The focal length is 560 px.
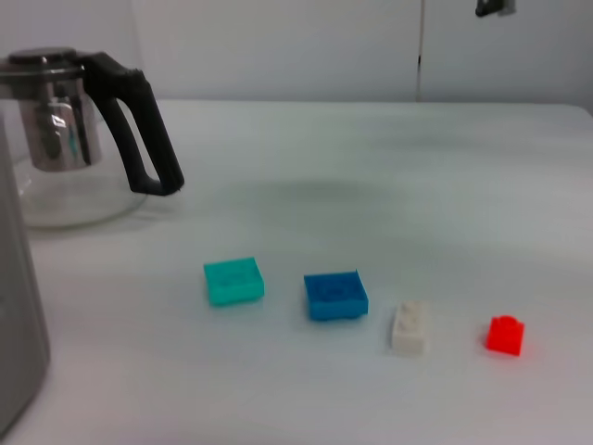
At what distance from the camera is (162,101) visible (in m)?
0.82

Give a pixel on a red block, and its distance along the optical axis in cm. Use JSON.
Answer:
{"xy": [505, 334], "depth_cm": 27.7}

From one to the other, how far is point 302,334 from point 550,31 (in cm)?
58.7

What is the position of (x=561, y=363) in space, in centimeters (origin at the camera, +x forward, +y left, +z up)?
(27.1, -12.9, -6.5)

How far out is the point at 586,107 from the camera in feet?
2.37

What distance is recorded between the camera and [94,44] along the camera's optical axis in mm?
730

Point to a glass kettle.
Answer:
[74,129]

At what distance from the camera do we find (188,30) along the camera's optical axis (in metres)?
0.79

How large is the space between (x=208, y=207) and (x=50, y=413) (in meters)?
0.23

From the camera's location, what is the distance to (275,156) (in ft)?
1.88

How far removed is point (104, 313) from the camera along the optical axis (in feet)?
1.06

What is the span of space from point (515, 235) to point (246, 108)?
0.46 metres

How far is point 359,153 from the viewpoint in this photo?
570 mm

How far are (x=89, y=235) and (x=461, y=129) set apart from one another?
0.41 m

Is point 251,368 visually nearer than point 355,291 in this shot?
Yes

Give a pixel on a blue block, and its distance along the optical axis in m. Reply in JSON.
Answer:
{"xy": [335, 295], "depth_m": 0.309}

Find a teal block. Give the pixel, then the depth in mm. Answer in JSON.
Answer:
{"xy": [233, 279], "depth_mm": 328}

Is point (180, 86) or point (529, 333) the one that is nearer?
point (529, 333)

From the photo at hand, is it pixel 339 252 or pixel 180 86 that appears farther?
pixel 180 86

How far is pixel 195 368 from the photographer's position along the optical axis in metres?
0.28

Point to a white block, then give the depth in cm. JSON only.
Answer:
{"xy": [408, 327], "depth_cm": 28.4}

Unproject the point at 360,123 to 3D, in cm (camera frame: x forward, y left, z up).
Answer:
(67.0, -8.3, 12.2)
